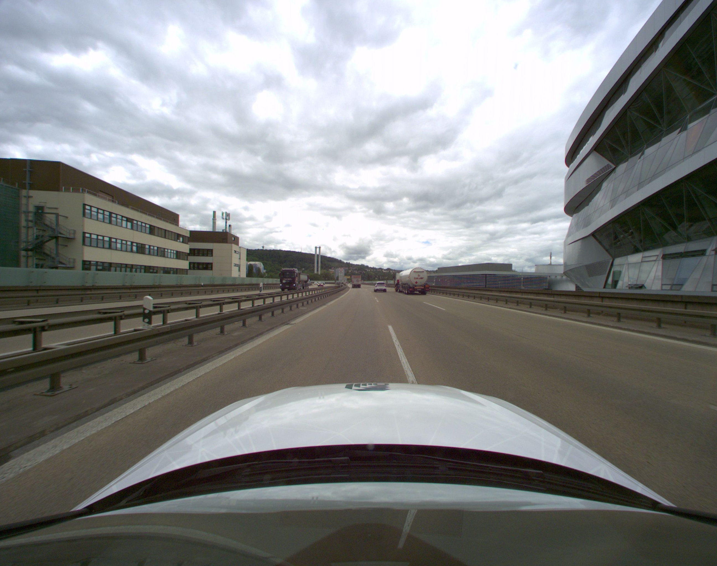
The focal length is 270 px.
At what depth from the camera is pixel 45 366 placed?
10.5ft

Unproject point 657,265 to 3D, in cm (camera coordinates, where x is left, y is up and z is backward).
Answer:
(-3588, 193, -3270)

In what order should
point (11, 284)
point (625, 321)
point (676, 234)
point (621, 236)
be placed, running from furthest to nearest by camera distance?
point (621, 236) → point (676, 234) → point (11, 284) → point (625, 321)

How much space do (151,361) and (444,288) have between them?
3361 cm

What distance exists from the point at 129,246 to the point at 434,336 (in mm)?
62971

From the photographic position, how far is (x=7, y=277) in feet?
47.6

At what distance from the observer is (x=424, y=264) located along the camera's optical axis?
31.9 metres

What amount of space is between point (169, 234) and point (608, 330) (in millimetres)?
76589

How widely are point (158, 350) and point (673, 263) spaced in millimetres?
46818

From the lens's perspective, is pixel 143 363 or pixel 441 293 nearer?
pixel 143 363

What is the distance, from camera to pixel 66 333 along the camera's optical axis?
700cm

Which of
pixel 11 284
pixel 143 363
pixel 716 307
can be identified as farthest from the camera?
pixel 11 284

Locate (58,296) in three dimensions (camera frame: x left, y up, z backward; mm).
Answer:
(18039, -874, -15876)

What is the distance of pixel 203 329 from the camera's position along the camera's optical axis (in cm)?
616

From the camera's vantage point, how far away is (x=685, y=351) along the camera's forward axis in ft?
19.1

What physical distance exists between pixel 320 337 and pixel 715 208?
4059 centimetres

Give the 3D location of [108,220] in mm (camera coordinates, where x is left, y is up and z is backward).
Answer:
(43015, 10120, -45164)

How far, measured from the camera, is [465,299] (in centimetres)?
2295

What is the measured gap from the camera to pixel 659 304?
933 cm

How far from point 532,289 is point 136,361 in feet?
60.8

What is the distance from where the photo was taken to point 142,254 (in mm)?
52995

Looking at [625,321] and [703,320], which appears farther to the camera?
[625,321]
